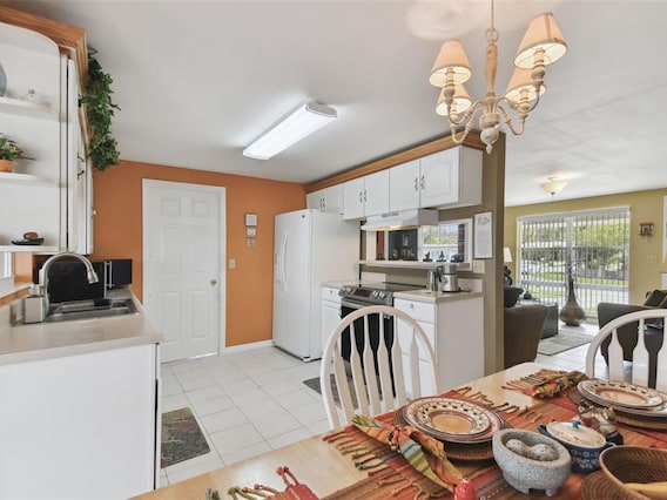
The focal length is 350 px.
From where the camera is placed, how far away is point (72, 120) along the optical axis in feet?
4.84

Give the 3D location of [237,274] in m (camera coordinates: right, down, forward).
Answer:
(-1.21, 0.30, 4.41)

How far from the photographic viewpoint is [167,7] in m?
1.47

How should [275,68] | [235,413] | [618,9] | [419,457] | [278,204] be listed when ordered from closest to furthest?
[419,457]
[618,9]
[275,68]
[235,413]
[278,204]

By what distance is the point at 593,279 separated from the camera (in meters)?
6.21

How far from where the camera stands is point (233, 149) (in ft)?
11.1

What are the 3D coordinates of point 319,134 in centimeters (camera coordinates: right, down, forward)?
(-11, -98, 294)

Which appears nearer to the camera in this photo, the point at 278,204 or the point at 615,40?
the point at 615,40

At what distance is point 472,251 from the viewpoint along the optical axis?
3075mm

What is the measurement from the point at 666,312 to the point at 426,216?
6.53ft

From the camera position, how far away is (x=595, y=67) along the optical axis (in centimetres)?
186

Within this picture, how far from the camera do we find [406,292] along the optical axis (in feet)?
9.99

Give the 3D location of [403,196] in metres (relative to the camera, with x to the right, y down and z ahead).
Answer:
(0.67, -0.51, 3.30)

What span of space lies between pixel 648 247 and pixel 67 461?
735 centimetres

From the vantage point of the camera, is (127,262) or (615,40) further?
(127,262)

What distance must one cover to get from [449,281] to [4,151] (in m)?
2.89

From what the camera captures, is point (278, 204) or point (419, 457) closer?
point (419, 457)

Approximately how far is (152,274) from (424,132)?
3219 mm

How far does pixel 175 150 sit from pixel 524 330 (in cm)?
400

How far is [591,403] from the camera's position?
1125 millimetres

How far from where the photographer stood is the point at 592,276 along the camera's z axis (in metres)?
6.22

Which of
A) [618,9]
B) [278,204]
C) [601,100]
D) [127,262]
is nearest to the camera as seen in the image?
[618,9]

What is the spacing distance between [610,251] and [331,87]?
6223mm
